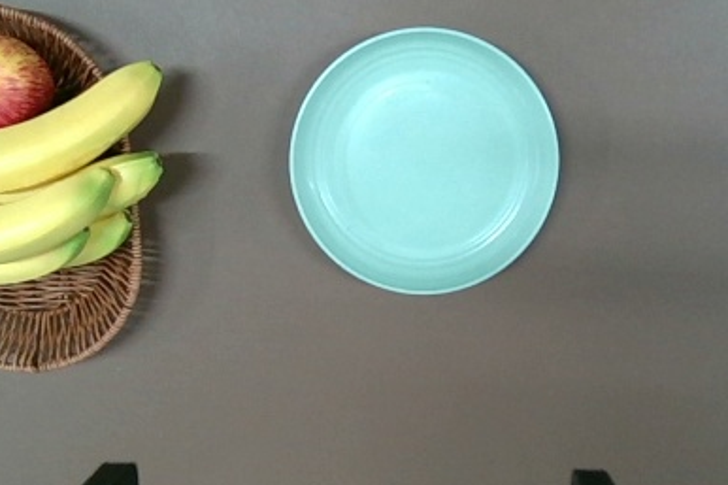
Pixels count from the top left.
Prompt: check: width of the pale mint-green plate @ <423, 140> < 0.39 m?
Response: Yes.

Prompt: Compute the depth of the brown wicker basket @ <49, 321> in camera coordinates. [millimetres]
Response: 591 mm.

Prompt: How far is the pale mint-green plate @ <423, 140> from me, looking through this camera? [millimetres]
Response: 559 mm.

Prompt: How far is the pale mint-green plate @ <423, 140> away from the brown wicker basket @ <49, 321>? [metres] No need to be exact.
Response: 0.34 m.

